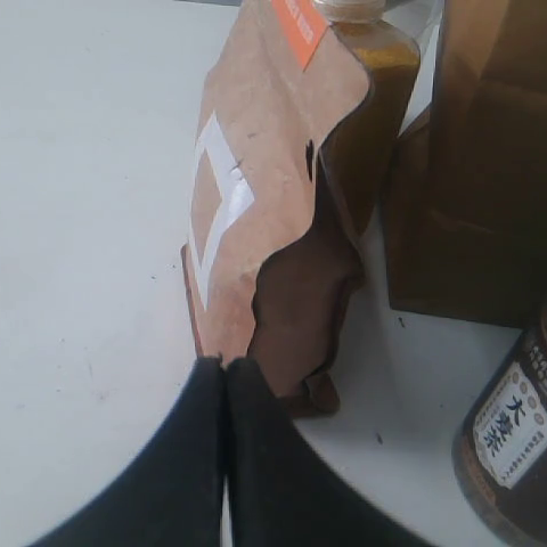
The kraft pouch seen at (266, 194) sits 8.5 centimeters from the gripper's fingertips.
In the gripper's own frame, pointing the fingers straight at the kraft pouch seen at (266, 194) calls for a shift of 1.4 centimeters to the right and 2.3 centimeters up.
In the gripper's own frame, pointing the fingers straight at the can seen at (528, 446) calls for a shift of 10.9 centimeters to the right and 6.5 centimeters down.
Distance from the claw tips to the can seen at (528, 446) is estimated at 14.2 centimeters.
